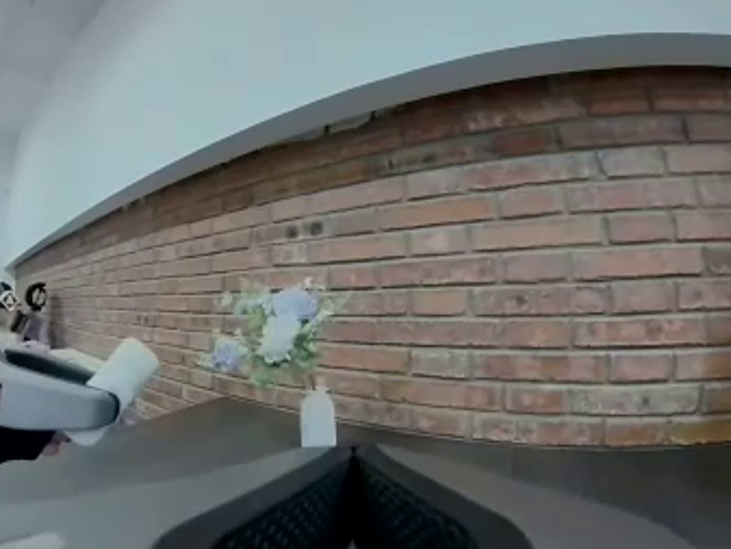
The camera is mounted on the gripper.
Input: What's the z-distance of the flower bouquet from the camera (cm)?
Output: 45.6
